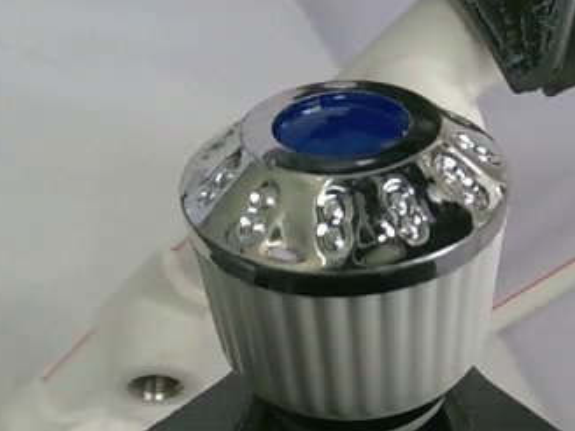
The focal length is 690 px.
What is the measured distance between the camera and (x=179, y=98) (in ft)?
2.100

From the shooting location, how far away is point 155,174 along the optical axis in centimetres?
56.1

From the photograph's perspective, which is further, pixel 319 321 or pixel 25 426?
pixel 25 426

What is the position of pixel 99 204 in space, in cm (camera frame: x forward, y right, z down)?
(50.6, -13.3, -0.7)

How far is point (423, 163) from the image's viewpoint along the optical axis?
0.277ft

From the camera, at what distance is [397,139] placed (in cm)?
8.9

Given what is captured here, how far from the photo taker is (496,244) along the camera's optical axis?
8.4 cm

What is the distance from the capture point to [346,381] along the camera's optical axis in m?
0.084

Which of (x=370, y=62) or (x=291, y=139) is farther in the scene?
(x=370, y=62)

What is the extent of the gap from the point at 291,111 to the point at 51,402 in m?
0.307

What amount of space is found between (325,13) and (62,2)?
16.45 inches

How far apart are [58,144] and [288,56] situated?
1.263 ft

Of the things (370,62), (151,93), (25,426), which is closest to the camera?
(370,62)

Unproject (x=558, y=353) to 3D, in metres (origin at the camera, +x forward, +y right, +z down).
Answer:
(0.781, 0.323, 0.164)

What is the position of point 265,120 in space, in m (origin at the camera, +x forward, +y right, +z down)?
(0.096, -0.003, -0.013)

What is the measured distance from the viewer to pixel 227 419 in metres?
0.089

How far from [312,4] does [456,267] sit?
915mm

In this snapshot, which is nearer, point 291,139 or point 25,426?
point 291,139

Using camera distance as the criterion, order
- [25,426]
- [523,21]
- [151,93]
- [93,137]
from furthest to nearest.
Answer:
[151,93] → [93,137] → [25,426] → [523,21]

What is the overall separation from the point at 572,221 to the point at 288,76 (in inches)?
14.47

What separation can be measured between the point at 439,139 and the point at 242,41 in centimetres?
71.8

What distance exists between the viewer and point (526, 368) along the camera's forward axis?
0.807 metres

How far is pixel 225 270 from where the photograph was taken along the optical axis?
8.3cm
